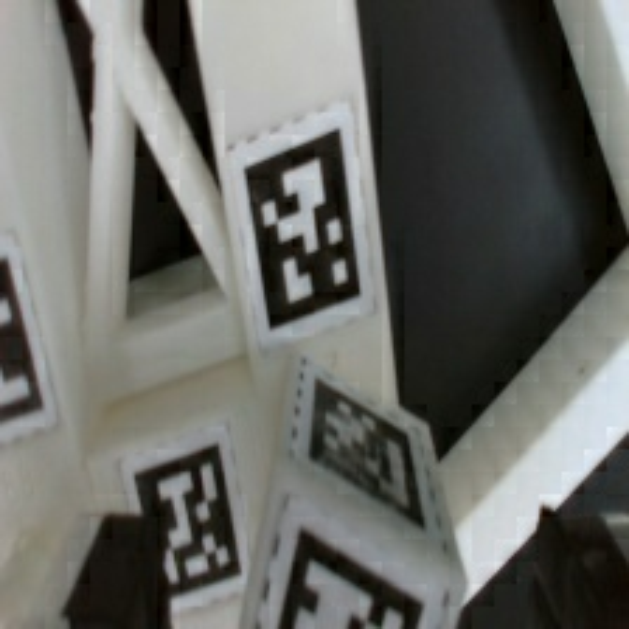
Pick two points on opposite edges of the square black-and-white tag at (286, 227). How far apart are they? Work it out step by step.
Real size: about 2.5 cm
Opposite edges: (239, 233), (364, 218)
Apparent size = sqrt((364 - 239)^2 + (233 - 218)^2) = 126 px
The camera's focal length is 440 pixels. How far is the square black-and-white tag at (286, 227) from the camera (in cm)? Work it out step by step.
Depth = focal length * real size / apparent size = 440 * 2.5 / 126 = 8.7 cm
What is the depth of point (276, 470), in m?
0.065
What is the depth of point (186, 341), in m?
0.103
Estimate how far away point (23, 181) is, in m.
0.090
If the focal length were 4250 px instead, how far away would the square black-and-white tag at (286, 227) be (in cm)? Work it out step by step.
Depth = focal length * real size / apparent size = 4250 * 2.5 / 126 = 84.3 cm
